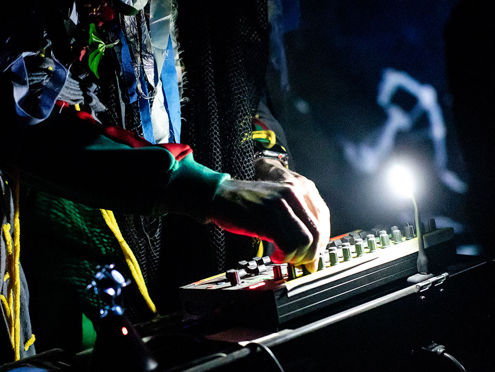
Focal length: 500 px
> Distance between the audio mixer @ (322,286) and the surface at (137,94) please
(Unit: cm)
They're about 43.9 cm apart.
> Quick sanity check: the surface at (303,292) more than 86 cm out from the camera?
Nope
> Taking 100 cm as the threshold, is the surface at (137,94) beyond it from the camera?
Nope
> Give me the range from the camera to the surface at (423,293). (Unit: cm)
About 59.9 cm from the camera.
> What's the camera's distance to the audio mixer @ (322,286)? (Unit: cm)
Somewhere near 55.8 cm.
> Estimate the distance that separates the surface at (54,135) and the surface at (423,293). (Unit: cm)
Approximately 48.2 cm.
